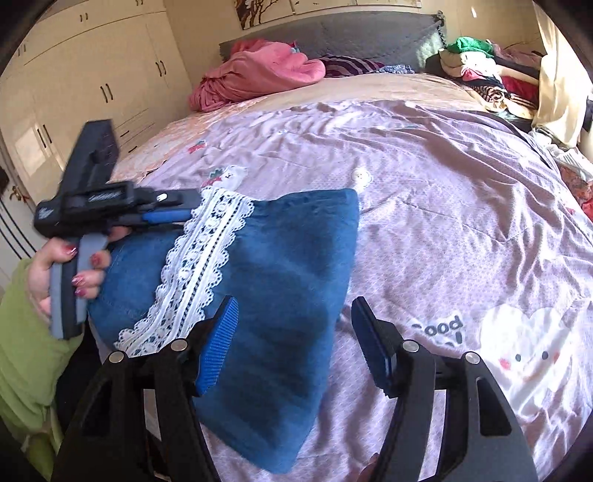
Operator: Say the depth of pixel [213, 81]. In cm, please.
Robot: About 124.5cm from the camera.
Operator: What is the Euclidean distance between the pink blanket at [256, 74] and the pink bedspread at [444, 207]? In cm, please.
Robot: 127.3cm or so.
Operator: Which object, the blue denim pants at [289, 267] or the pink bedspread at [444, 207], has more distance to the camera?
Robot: The farther one is the pink bedspread.
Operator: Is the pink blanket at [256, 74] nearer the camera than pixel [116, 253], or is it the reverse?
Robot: I'd say pixel [116, 253].
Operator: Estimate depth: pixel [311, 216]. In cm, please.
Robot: It's roughly 19.6cm from the lens.
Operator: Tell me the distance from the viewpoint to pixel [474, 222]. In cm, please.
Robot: Looks like 18.3cm.
